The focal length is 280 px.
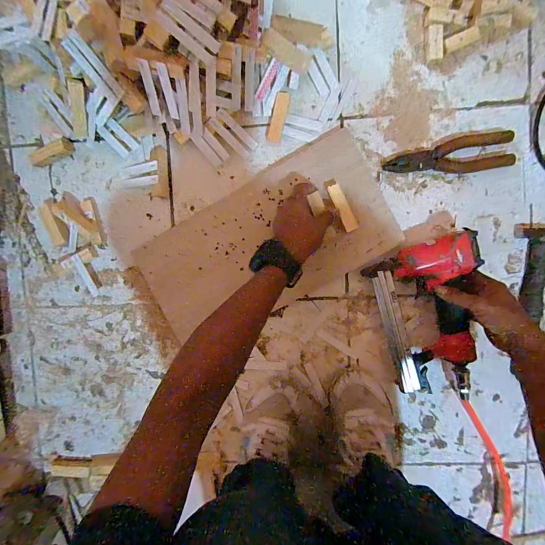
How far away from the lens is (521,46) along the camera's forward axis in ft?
1.42

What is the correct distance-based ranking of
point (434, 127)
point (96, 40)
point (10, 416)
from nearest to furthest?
point (96, 40)
point (434, 127)
point (10, 416)

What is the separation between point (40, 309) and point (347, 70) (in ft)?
2.31

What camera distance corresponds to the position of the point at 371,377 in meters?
0.47

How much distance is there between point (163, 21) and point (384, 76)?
34.1 cm

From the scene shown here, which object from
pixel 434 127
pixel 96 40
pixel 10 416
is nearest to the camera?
pixel 96 40

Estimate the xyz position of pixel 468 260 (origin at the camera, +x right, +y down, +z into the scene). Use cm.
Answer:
(28.6, -1.7, 40.4)

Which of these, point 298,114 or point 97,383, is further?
point 97,383

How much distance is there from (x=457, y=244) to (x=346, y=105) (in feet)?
0.94

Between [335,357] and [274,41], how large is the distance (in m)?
0.53

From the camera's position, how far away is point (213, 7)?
1.248 feet

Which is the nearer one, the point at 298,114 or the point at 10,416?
the point at 298,114

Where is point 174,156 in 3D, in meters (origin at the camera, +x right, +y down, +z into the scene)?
(-0.170, -0.202, 0.481)

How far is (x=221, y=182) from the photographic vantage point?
490mm

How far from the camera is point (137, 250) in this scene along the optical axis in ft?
1.66

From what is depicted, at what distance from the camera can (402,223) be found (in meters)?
0.47

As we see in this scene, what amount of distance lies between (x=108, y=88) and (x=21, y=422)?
620 millimetres

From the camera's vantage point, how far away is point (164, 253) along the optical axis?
0.50 metres

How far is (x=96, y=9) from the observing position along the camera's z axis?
375 millimetres

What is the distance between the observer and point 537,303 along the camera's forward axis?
0.45 meters

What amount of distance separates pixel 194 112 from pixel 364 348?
0.48 m

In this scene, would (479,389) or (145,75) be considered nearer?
(145,75)

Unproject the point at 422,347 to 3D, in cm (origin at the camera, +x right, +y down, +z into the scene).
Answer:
(24.2, 12.0, 44.7)
